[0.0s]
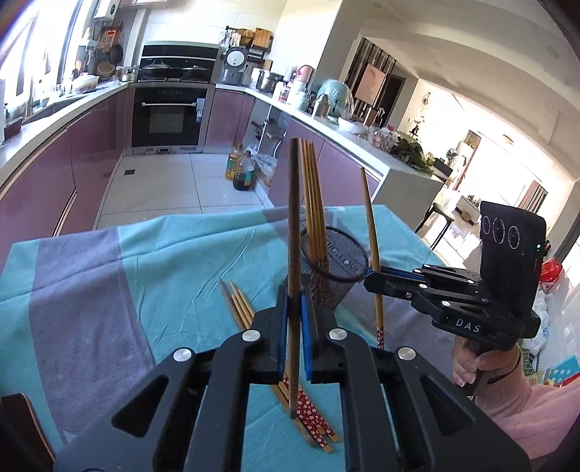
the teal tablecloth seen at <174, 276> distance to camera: 0.261 m
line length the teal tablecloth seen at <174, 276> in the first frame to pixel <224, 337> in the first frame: 0.105 m
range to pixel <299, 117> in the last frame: 1.222 m
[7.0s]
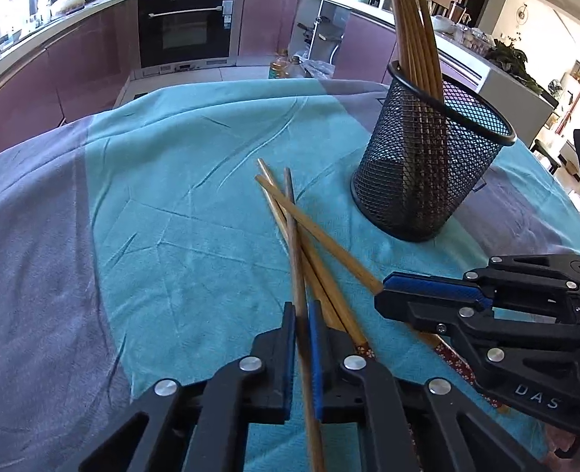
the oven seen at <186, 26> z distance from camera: 1.595 m
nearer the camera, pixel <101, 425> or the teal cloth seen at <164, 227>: Pixel <101, 425>
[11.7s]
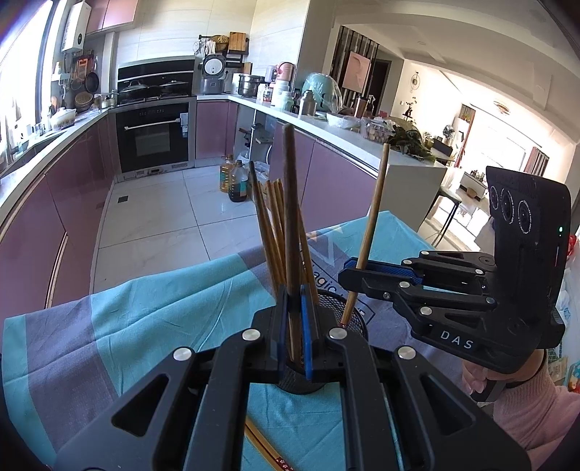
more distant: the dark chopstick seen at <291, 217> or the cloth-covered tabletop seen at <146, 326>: The cloth-covered tabletop
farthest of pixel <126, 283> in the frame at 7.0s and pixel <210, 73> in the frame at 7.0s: Pixel <210, 73> in the frame at 7.0s
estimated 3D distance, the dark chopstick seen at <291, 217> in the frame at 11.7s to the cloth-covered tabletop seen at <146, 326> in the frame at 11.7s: 0.249 m
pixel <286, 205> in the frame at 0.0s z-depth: 1.500 m
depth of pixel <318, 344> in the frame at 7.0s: 0.089 m
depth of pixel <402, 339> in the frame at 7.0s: 0.137 m
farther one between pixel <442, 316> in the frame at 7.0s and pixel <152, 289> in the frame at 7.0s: Pixel <152, 289> in the frame at 7.0s
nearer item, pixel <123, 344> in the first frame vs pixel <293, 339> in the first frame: Pixel <293, 339> in the first frame
